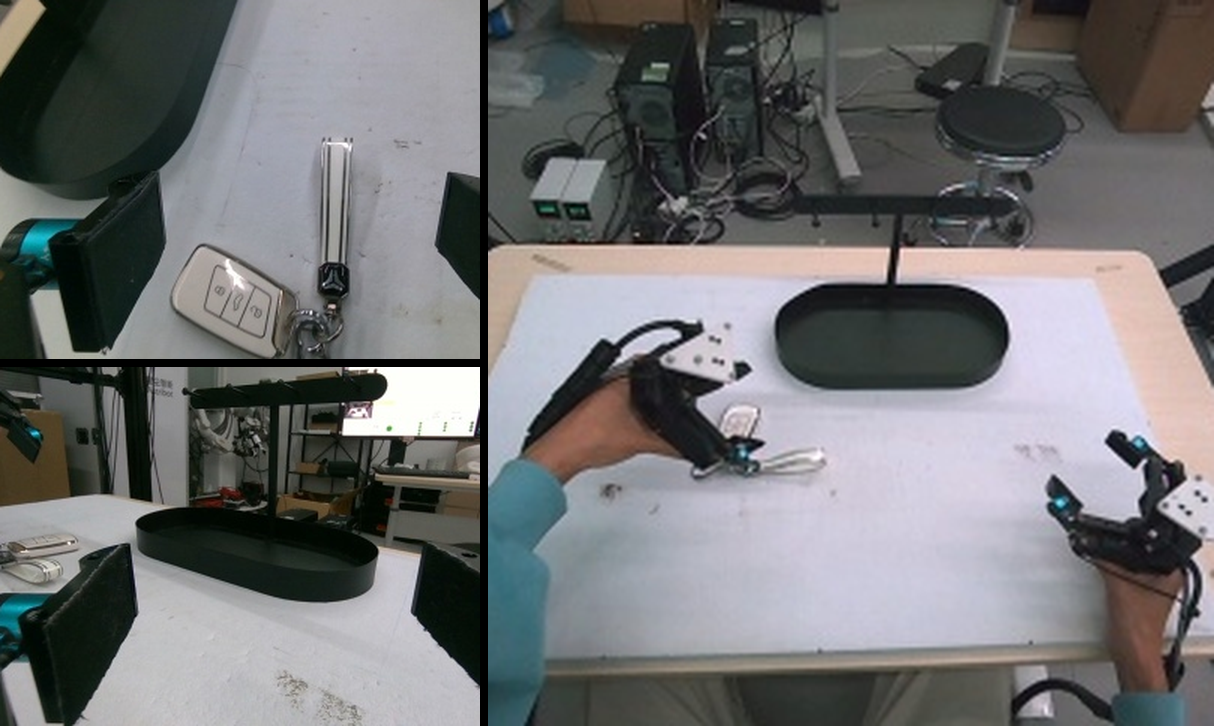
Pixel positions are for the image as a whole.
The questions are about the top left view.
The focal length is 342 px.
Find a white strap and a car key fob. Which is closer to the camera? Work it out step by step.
White strap: at (335, 201), depth ~ 19.5 cm
Car key fob: at (237, 295), depth ~ 17.4 cm
Depths: 17.4 < 19.5
Closer: car key fob
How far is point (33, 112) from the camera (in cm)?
27.4
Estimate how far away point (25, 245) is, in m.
0.071
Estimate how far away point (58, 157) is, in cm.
25.1
